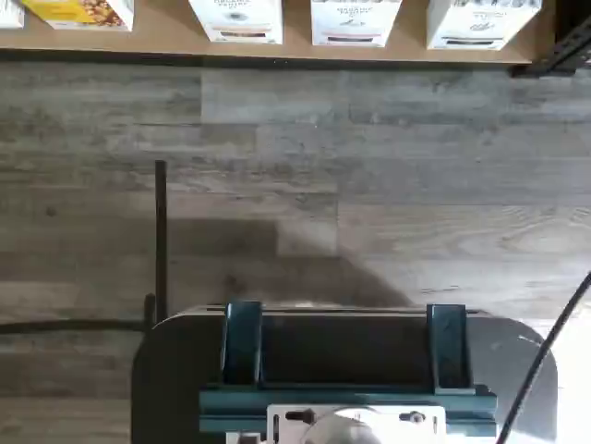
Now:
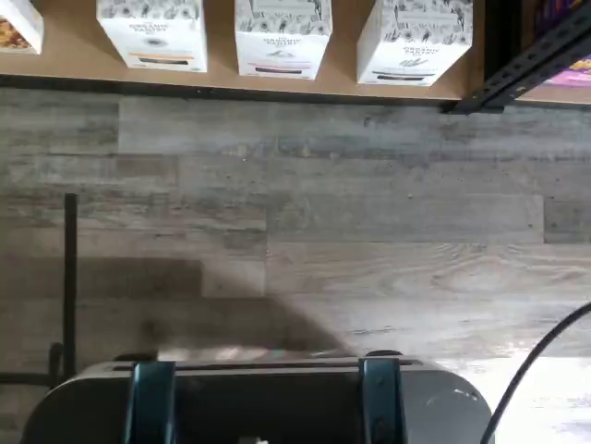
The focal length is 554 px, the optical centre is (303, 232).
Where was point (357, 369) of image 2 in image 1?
[425, 315]
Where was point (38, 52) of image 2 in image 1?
[130, 29]
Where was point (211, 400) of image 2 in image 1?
[292, 337]
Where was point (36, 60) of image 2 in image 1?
[128, 37]
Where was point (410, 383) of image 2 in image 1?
[476, 328]
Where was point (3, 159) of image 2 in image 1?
[100, 129]
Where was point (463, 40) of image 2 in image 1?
[532, 2]
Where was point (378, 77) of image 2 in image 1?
[447, 42]
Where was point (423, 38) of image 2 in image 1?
[492, 2]
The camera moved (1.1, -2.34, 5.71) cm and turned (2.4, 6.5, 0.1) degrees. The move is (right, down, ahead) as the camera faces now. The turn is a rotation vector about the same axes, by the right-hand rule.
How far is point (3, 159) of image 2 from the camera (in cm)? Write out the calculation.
Same point in image 1: (100, 129)
Lens distortion: small
Without the rotation = (100, 129) rotated by (-2.4, -6.5, -0.1) degrees = (27, 149)
Shift in x = 27 - 3 = 24 px
Pixels from centre = 27 - 303 = -276 px
Depth = (focal length * move right - pixels from centre * move ahead) / shift = (554 * 1.1 - (-276) * 5.71) / 24 = (609.4 - (-1575.96)) / 24 = 2185.36 / 24 = 91.1 cm
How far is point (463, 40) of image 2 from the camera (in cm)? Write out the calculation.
Same point in image 1: (532, 2)
Lens distortion: small
Without the rotation = (532, 2) rotated by (-2.4, -6.5, -0.1) degrees = (458, 37)
Shift in x = 458 - 463 = -5 px, too small to triangulate
Estimated depth: about 71.6 cm
